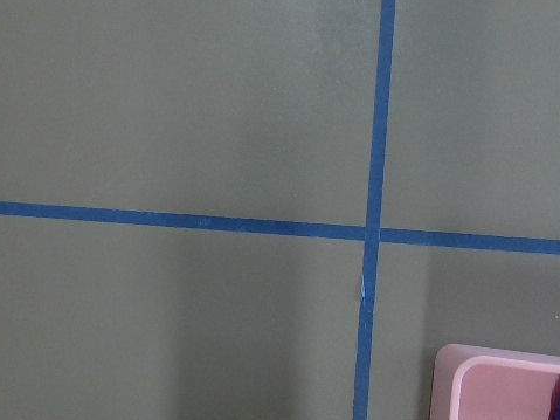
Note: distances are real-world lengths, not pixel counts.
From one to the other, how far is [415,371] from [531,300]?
3.64 inches

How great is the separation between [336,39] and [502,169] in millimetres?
150

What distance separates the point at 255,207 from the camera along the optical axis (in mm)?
390

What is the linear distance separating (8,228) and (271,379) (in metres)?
0.226

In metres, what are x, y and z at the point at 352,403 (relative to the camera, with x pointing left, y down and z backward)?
(-0.050, 0.133, -0.371)

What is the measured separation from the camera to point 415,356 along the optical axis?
1.211 feet

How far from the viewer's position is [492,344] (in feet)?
1.195

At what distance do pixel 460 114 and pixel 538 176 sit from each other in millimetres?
68

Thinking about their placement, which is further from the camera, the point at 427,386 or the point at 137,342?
the point at 137,342

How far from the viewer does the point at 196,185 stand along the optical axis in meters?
0.396

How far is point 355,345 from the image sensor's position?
374 millimetres

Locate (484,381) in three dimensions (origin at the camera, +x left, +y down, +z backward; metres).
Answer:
(-0.138, 0.116, -0.360)

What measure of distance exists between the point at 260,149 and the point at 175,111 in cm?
6.9

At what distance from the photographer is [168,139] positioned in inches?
15.80

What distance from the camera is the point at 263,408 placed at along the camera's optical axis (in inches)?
14.86

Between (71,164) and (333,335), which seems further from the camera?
(71,164)

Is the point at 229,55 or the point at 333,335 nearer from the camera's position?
the point at 333,335

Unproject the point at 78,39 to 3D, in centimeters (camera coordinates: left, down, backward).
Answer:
(15.3, -13.0, -41.5)

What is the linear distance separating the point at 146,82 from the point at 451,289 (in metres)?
0.267

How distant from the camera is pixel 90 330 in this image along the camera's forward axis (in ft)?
1.298

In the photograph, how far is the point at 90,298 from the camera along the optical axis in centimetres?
39.8
